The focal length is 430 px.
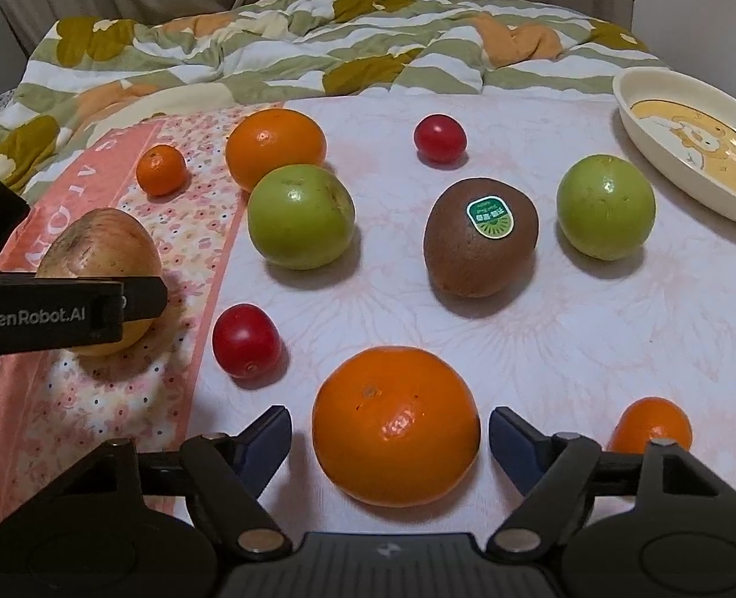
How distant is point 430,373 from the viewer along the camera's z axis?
4.90 inches

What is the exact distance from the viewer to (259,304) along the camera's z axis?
0.213 meters

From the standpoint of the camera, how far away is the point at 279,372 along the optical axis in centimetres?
19.1

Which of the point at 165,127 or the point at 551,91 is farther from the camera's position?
the point at 551,91

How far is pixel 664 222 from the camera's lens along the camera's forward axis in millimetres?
227

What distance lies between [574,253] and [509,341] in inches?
2.72

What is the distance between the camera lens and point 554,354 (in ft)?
0.602

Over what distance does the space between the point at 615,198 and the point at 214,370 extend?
206 mm

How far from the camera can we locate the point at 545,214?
9.27 inches

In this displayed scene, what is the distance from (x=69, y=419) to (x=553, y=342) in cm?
24.2

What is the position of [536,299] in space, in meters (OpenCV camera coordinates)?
(0.082, 0.000, 0.202)

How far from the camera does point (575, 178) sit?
0.640 feet

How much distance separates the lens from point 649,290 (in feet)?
0.652

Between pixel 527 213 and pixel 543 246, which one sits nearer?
pixel 527 213

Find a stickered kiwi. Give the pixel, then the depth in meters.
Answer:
[479,238], 0.179 meters

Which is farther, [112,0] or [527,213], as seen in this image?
[112,0]

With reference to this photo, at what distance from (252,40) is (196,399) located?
2.882 feet

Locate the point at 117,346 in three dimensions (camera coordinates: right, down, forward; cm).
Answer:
(-11.9, 2.2, 18.3)
